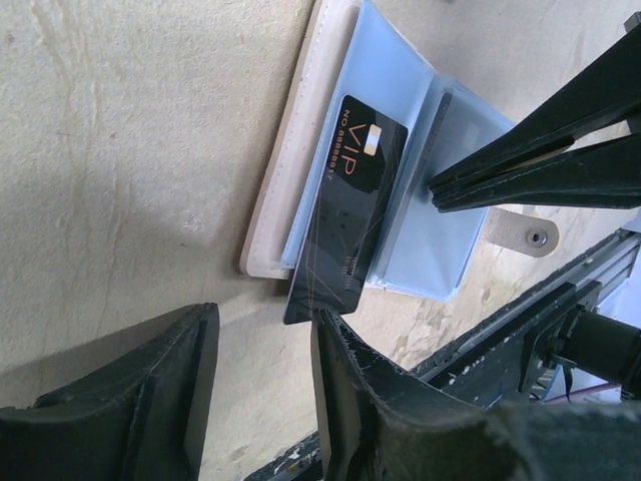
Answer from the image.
**From the camera, how far is the spot at (26,313)?
[1] 18 cm [2] 6 cm [3] 11 cm**
3

**From the camera, how far is the spot at (121,215)?
[1] 12 cm [2] 19 cm**
1

**From the camera, how far is the spot at (396,66)?
[1] 17 cm [2] 34 cm**
1

**From the camera, how far is the spot at (40,166)?
[1] 18 cm [2] 10 cm [3] 5 cm**
2

**From the camera, how far is the spot at (507,360)?
[1] 7 cm [2] 23 cm [3] 13 cm [4] 41 cm**
4

**From the camera, how far is the spot at (11,27)?
[1] 21 cm [2] 13 cm [3] 9 cm [4] 6 cm**
3

